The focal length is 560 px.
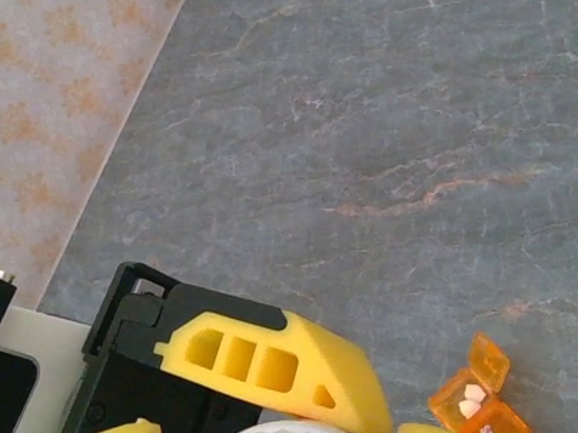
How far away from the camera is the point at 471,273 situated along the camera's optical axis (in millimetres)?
411

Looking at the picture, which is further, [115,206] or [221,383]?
[115,206]

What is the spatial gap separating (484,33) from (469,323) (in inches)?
9.71

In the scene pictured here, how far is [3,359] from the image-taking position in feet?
0.443

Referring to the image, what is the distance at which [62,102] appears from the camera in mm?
751

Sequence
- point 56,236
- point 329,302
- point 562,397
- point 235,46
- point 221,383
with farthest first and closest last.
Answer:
point 56,236 > point 235,46 > point 329,302 > point 562,397 > point 221,383

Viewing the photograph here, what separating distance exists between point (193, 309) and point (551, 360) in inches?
11.45

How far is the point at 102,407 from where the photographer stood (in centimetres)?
16.3

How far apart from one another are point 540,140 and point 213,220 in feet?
1.037

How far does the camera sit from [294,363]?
0.148 meters

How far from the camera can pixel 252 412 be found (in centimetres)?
19.4

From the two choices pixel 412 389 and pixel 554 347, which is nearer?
pixel 554 347

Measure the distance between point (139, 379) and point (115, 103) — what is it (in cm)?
70.3

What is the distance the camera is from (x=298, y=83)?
58.1cm

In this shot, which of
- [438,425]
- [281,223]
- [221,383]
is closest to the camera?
[221,383]

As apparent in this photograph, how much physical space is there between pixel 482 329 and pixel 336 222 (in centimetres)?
15.8

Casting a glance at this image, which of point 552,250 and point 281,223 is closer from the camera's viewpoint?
point 552,250

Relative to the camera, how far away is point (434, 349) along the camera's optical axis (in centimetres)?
40.7

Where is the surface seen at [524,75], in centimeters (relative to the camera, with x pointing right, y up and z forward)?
(18.5, 11.1, 44.4)

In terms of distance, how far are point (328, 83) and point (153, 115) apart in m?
0.255

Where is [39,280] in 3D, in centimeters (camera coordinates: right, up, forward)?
(-35.5, -9.2, 78.4)

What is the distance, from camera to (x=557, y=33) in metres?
0.440

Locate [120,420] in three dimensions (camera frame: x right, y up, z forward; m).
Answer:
(-0.051, -0.062, 0.166)
